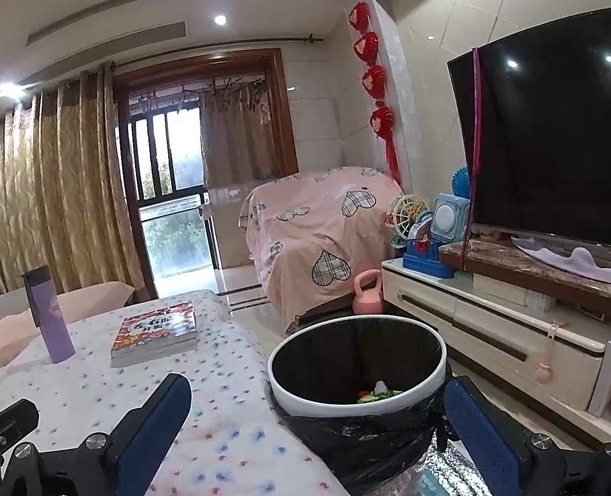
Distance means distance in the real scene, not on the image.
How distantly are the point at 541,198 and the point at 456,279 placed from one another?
46.0 cm

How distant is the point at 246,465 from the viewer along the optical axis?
0.21 m

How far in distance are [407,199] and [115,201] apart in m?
2.05

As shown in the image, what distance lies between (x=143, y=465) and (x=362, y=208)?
63.08 inches

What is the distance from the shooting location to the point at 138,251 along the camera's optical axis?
2254 mm

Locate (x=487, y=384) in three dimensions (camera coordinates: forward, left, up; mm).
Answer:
(845, -634, -456)

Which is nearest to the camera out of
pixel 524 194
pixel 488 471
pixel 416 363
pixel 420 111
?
pixel 488 471

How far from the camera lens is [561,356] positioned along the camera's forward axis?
0.55 m

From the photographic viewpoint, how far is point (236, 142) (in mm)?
3573

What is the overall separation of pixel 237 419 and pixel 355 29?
2.21 meters

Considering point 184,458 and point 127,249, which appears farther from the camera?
point 127,249

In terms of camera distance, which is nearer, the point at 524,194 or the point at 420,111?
the point at 524,194

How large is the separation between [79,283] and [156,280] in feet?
4.65

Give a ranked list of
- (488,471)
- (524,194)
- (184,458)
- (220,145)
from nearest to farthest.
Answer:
(488,471) < (184,458) < (524,194) < (220,145)

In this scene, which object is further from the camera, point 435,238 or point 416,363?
point 435,238

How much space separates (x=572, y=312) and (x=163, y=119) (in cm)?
431.4

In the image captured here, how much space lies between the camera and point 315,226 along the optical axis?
1725 mm

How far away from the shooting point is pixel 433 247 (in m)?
1.18

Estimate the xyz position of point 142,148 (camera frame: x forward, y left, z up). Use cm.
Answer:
(345.0, 212.2, 136.9)

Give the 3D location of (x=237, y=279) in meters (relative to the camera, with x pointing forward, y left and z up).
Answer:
(3.220, 0.731, -0.324)

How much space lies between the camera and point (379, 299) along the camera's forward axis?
157.2cm

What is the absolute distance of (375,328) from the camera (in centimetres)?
40.7

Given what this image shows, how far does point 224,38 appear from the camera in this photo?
211.0cm
